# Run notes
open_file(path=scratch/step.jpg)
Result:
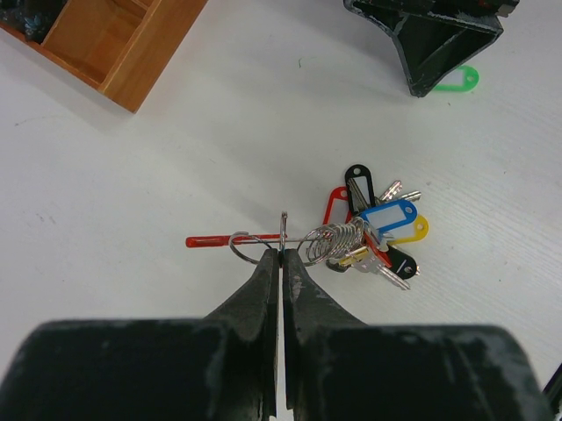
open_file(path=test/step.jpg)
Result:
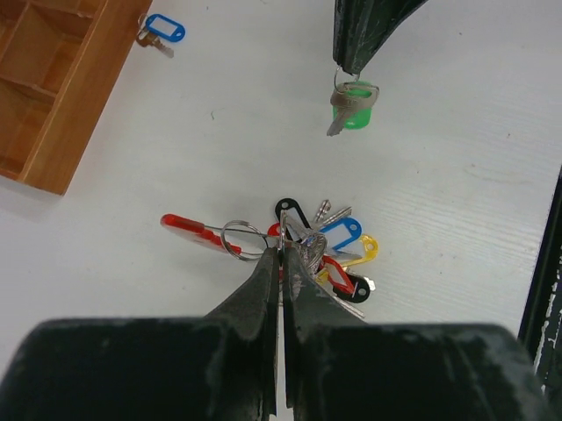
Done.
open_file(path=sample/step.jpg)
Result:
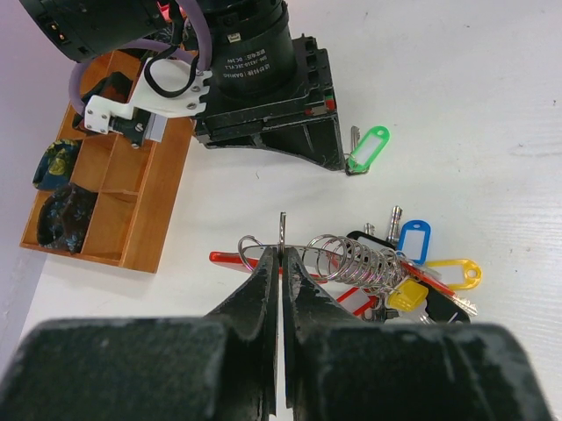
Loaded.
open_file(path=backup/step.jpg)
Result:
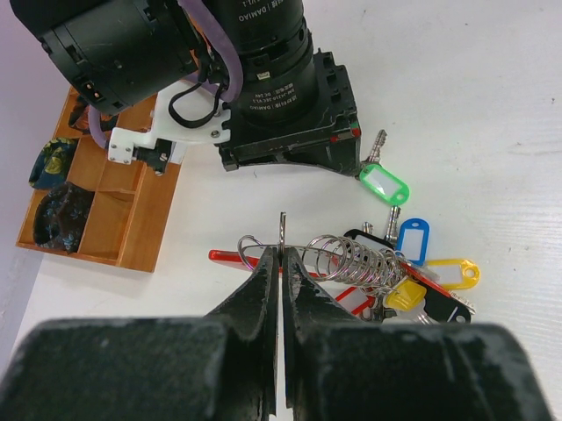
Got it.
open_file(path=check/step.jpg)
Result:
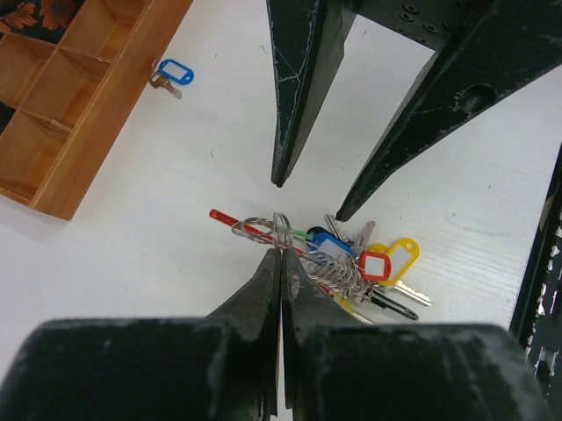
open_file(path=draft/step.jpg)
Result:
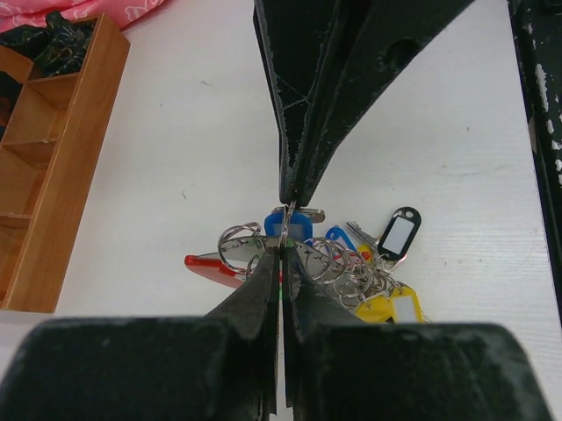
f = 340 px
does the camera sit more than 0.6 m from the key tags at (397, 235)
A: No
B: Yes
A
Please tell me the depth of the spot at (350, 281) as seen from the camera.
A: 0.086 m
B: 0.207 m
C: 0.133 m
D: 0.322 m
B
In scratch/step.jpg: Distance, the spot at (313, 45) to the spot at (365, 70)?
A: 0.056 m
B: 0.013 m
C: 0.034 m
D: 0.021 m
A
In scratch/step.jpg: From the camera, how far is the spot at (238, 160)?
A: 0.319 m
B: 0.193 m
A
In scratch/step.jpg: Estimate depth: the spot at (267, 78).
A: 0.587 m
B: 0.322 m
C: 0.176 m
B
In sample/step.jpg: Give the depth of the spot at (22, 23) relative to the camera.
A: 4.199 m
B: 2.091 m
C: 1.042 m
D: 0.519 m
D
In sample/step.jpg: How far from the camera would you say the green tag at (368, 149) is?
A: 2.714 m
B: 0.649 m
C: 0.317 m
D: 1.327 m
C
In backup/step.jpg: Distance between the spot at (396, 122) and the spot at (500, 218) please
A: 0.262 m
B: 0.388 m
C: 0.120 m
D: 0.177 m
C
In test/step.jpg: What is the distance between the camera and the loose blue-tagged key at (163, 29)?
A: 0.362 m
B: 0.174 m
A
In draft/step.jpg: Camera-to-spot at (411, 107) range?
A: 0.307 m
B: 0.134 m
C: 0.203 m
A
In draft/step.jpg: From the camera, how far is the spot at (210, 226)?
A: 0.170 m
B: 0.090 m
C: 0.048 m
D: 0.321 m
D
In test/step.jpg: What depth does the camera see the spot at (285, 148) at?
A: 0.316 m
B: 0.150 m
A
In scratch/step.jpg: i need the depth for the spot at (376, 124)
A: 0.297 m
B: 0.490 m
A
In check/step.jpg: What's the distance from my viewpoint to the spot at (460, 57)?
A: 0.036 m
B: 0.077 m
B
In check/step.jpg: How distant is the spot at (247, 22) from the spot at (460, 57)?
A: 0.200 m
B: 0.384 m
B
